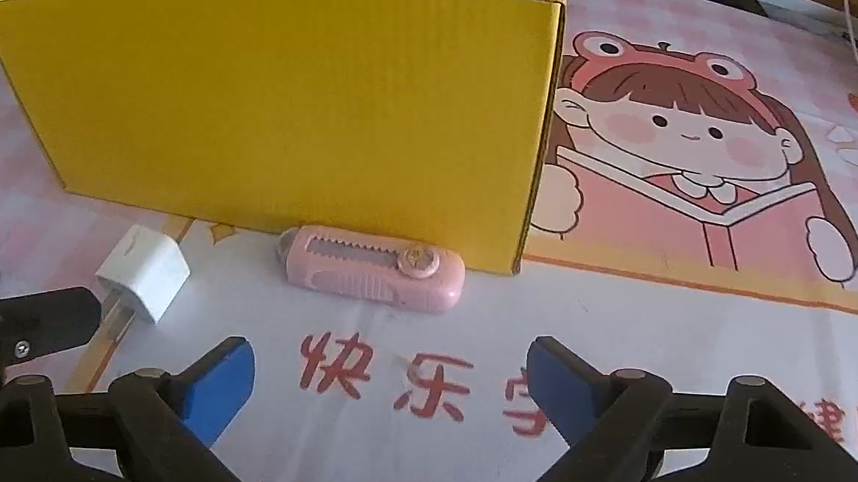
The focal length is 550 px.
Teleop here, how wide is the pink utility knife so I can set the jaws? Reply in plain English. 2.5 centimeters
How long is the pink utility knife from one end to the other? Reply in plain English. Approximately 7.4 centimeters.
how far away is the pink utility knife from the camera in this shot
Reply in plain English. Depth: 20.6 centimeters.
